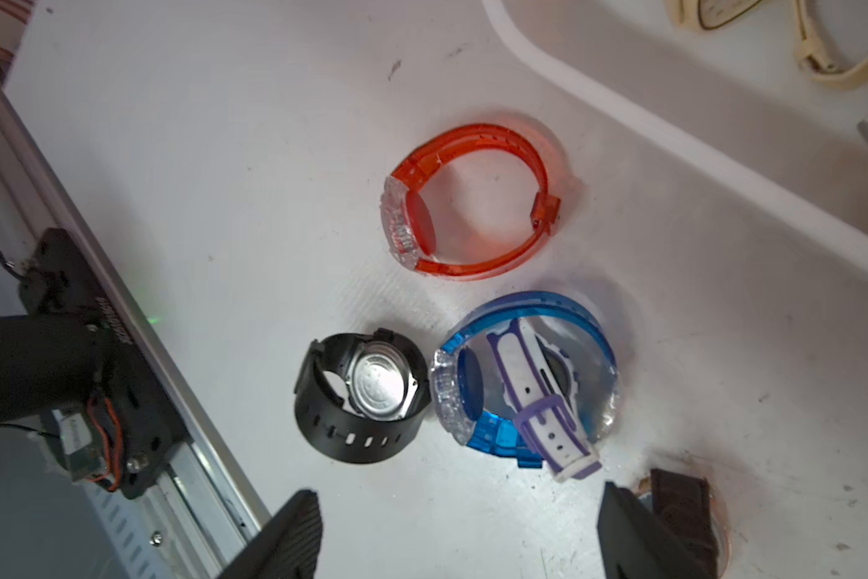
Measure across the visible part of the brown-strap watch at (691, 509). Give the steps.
Physical span ≈ 4.4 cm
Opposite edges: (653, 468), (729, 549)
Span in the image = √((729 - 653)² + (549 - 468)²) = 111 px
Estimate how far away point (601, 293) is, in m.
0.182
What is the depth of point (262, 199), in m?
0.249
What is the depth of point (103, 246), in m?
0.303
